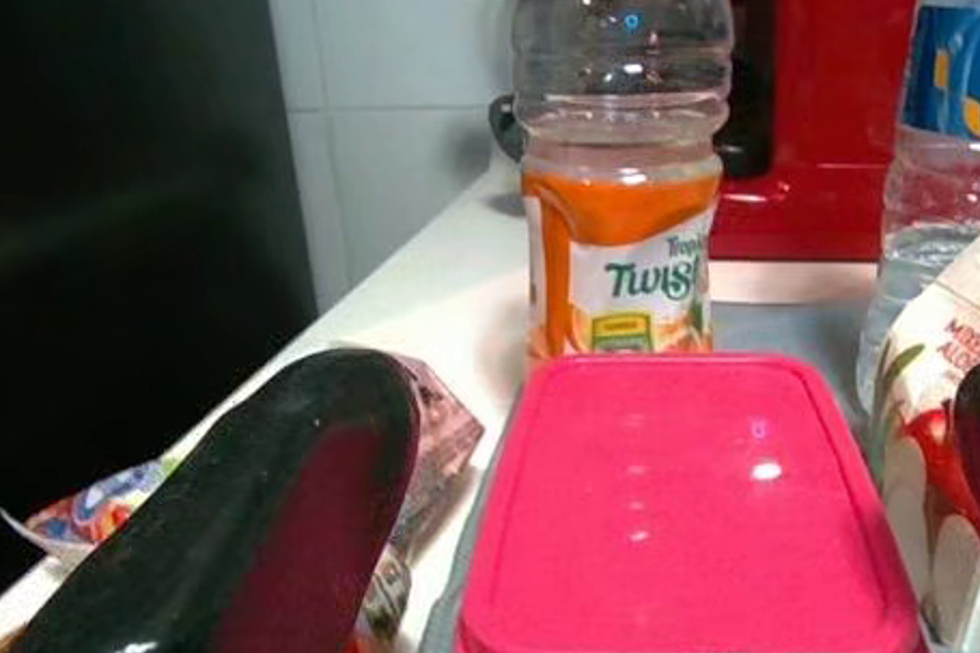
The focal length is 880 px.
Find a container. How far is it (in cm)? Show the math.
Pixel: (690, 636)
Edge pixels: (468, 584), (905, 584)
Apparent span = 905 - 468 = 437 px
Actual span: about 6.4 cm
Distance from the camera = focal length * actual span / apparent span = 880 * 6.4 / 437 = 12.9 cm
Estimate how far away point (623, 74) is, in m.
0.216
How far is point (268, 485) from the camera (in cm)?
6.7
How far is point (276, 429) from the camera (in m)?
0.073
